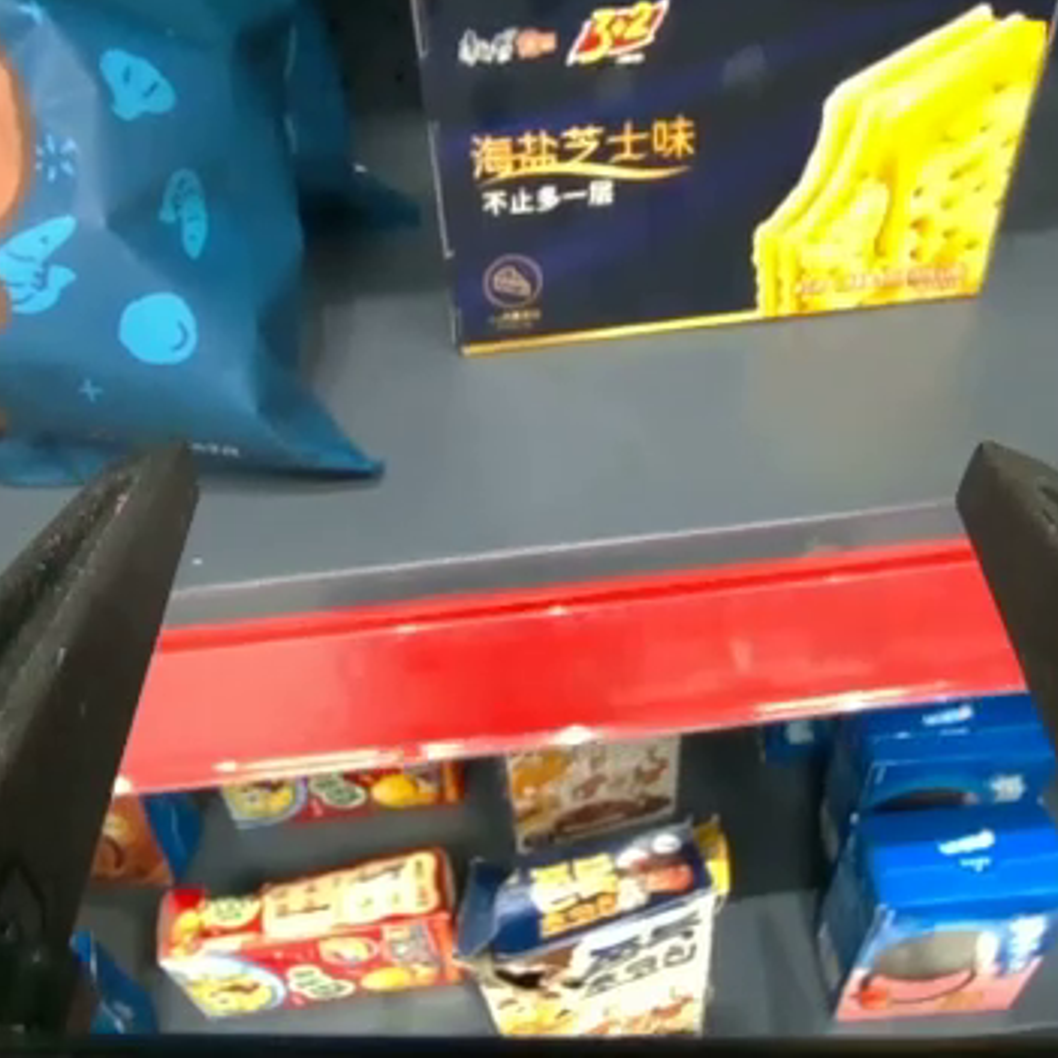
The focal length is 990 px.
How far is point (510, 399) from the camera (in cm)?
29.1
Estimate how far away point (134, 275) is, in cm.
23.1
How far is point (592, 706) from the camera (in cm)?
24.7
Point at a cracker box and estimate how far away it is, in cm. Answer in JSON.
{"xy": [724, 140], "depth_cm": 26.6}
